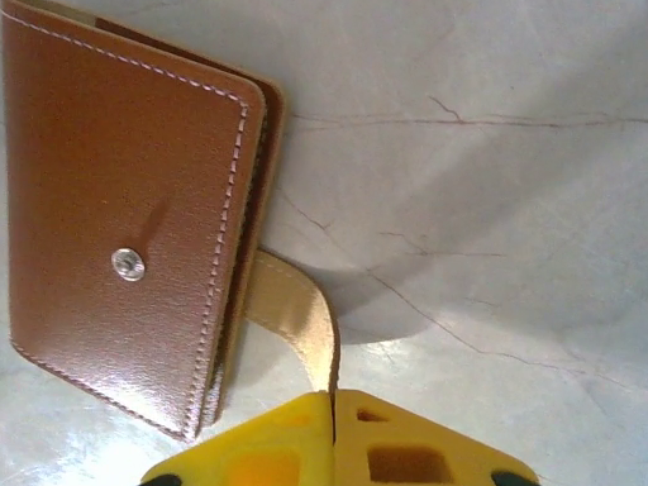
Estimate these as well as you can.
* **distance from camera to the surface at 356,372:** 12.8 centimetres.
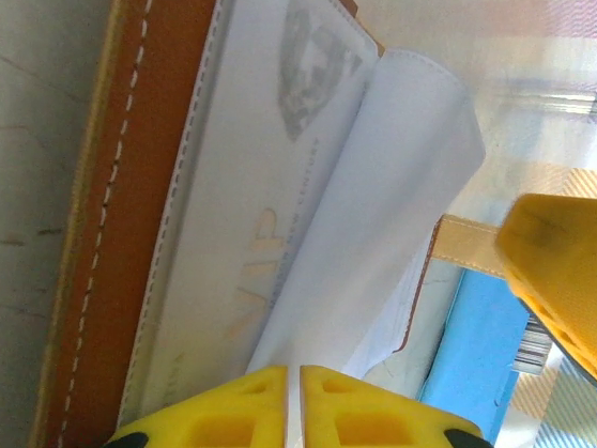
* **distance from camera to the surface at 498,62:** 21.7 centimetres.
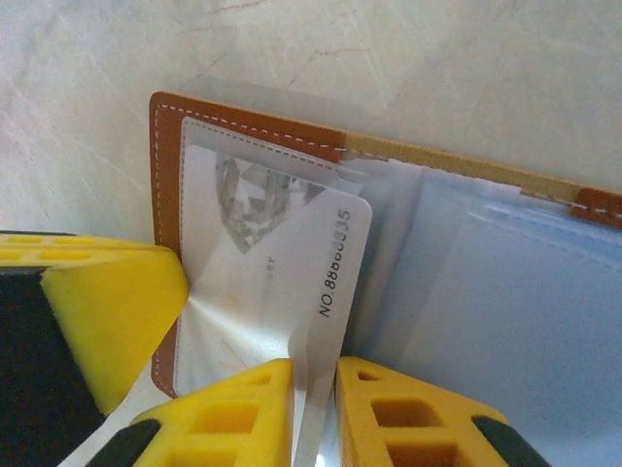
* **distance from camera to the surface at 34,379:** 7.4 centimetres.
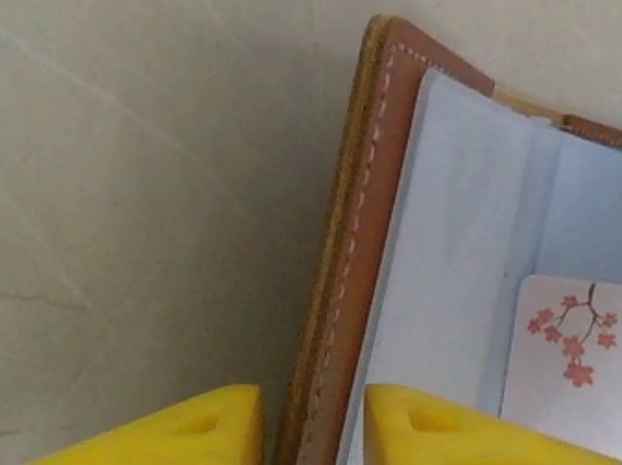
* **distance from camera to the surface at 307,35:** 11.7 centimetres.
